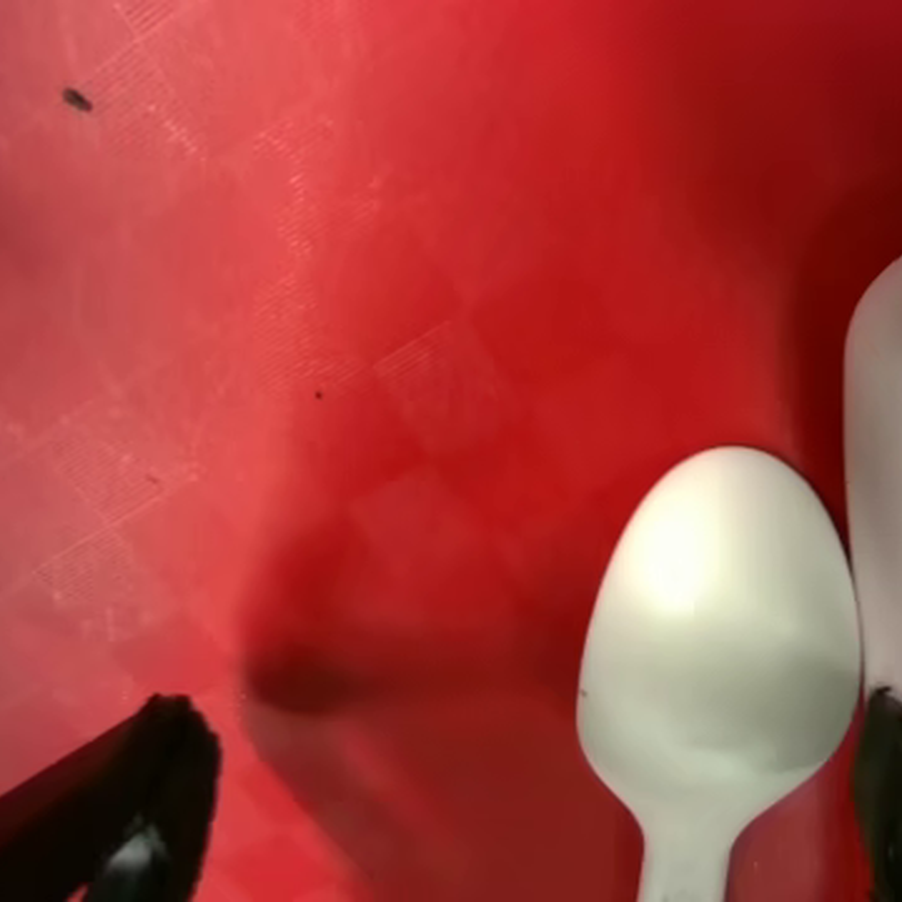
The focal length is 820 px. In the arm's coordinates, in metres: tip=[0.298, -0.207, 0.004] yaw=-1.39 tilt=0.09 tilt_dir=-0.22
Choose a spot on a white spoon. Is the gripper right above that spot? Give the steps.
White spoon: pixel (720, 680)
Going straight down, the gripper lands at: (526, 678)
Gap right in the image ≈ 0.025 m
Gap up in the image ≈ 0.002 m
Image right, in the arm's axes = (cos(yaw), sin(yaw)) = (cos(-1.39), sin(-1.39)) = (0.180, -0.984)
Image up, in the arm's axes = (-sin(yaw), cos(yaw)) = (0.984, 0.180)
Move = gap right × image right + gap up × image up = 0.025 × (0.180, -0.984) + 0.002 × (0.984, 0.180) = (0.006, -0.024) m
Target = tip + move = (0.298, -0.207) + (0.006, -0.024) = (0.304, -0.231) m
Distance to move = √(0.006² + (-0.024)²) = 0.025 m
Lined up (within 0.02 m)? 0.025 ≥ 0.02, so no
